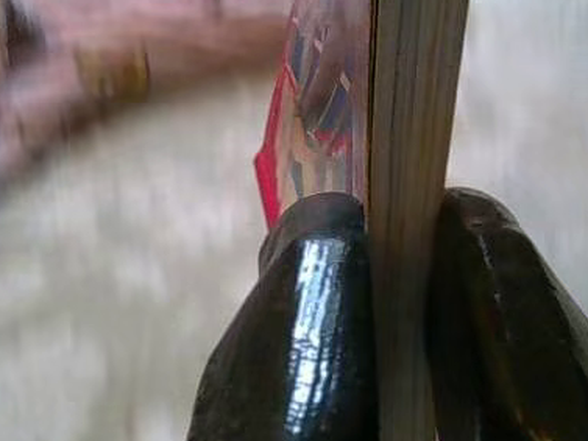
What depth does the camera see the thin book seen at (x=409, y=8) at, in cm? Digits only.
6.8
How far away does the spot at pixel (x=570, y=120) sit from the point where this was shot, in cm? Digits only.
54.4
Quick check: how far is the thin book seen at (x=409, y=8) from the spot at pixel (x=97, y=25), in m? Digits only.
0.651
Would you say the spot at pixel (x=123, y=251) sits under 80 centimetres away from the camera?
yes
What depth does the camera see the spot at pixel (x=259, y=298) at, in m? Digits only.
0.068
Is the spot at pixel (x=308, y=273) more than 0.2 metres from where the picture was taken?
no
